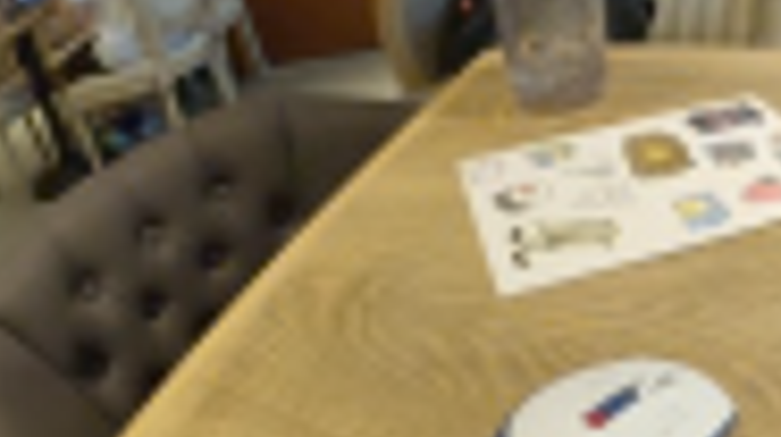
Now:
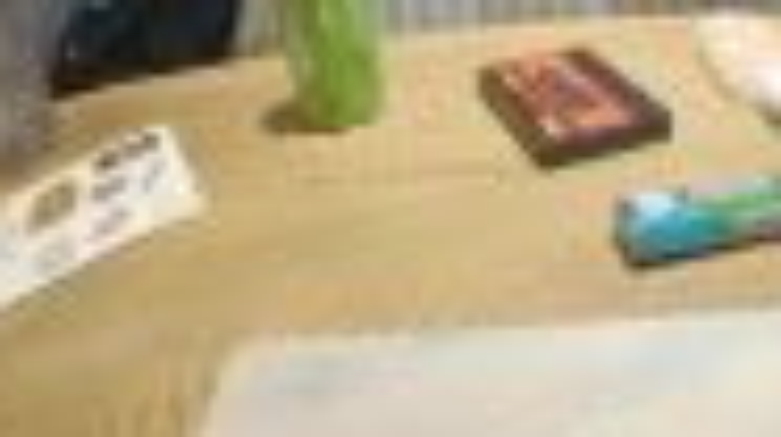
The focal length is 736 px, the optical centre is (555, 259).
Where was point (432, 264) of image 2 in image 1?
out of view
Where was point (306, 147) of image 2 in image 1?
out of view
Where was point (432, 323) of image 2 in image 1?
out of view
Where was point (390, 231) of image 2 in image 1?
out of view
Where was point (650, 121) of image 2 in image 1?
out of view
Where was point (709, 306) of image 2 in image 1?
out of view
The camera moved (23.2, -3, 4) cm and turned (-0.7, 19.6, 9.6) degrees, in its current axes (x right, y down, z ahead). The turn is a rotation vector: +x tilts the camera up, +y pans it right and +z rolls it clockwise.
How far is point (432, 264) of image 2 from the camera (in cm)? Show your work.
In image 1: out of view, so can't triangulate
Depth ≈ 33.0 cm
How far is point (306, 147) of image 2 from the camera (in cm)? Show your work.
In image 1: out of view, so can't triangulate
Depth ≈ 43.1 cm
